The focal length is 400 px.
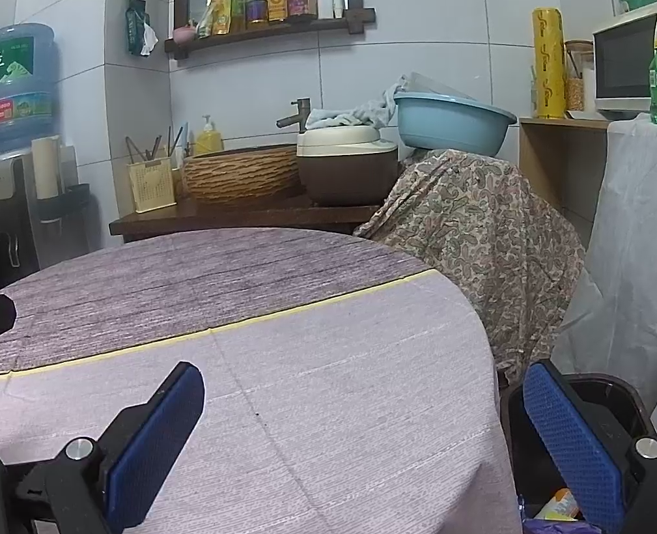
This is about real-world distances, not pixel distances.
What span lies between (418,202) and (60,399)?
0.816 m

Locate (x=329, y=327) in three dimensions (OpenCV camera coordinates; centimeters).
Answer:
(0.0, 6.2, 40.6)

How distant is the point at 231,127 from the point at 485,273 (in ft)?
3.326

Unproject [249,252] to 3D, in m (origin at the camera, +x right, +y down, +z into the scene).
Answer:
(-0.130, -0.024, 0.653)

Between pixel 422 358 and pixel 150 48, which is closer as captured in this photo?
pixel 422 358

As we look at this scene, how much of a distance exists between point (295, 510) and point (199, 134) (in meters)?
1.360

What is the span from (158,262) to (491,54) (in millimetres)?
1223

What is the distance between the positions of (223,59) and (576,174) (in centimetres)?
132.2

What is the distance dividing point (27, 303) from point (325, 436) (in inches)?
20.92

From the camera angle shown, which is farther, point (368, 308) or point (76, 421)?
point (368, 308)

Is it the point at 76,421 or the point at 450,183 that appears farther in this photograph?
the point at 450,183

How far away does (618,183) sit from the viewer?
1.923 ft

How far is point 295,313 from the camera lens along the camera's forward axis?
0.440 metres

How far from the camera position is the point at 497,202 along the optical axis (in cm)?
88.3

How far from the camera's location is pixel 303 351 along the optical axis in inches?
14.49

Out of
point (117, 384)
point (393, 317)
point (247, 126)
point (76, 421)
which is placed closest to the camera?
point (76, 421)

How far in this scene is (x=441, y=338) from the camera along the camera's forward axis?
1.203 ft

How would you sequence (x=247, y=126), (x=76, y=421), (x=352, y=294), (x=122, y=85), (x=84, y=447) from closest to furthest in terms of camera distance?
(x=84, y=447) → (x=76, y=421) → (x=352, y=294) → (x=122, y=85) → (x=247, y=126)

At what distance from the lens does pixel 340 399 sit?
0.299 meters

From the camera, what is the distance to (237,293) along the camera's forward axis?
1.650 ft

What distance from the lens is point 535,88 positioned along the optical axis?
1.114m

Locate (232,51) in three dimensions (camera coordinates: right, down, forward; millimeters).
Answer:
(-366, -772, 1277)

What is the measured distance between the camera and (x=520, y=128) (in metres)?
1.213
